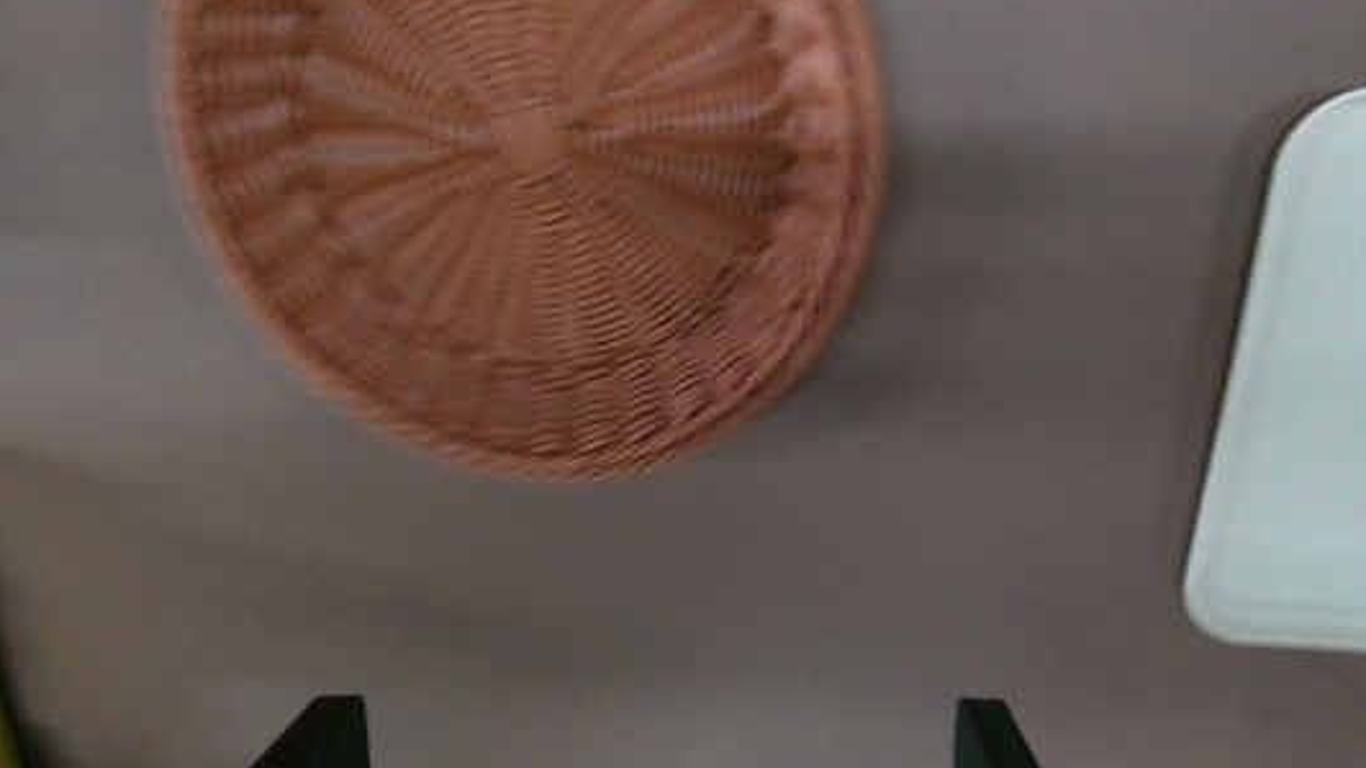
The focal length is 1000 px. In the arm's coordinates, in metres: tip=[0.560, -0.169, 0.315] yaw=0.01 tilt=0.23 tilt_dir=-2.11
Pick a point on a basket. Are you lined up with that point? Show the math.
Basket: at (522, 83)
Going straight down, the gripper lands at: (789, 287)
Error right in the image ≈ -0.117 m
Error up in the image ≈ 0.080 m
Image right, in the arm's axes = (cos(yaw), sin(yaw)) = (cos(0.01), sin(0.01)) = (1.000, 0.010)
Image up, in the arm's axes = (-sin(yaw), cos(yaw)) = (-0.010, 1.000)
Move = error right × image right + error up × image up = -0.117 × (1.000, 0.010) + 0.080 × (-0.010, 1.000) = (-0.118, 0.079) m
Goal = tip + move = (0.560, -0.169) + (-0.118, 0.079) = (0.442, -0.090) m
Length of the move = √((-0.118)² + 0.079²) = 0.142 m
Lined up (within 0.02 m)? 0.142 ≥ 0.02, so no
